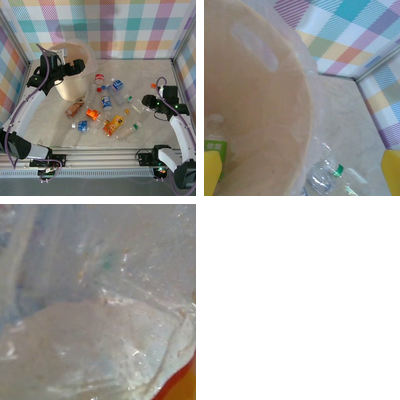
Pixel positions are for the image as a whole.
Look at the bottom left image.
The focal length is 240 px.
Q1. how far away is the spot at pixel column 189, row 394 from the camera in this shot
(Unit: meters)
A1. roughly 0.071 m

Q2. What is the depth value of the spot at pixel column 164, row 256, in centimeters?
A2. roughly 24.7 cm

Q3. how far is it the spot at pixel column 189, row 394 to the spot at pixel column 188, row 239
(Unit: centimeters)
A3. roughly 20.6 cm

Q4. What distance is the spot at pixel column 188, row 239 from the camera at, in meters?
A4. roughly 0.244 m

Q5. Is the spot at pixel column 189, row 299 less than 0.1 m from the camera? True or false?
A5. false

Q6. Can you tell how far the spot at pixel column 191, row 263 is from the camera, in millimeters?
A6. roughly 243 mm

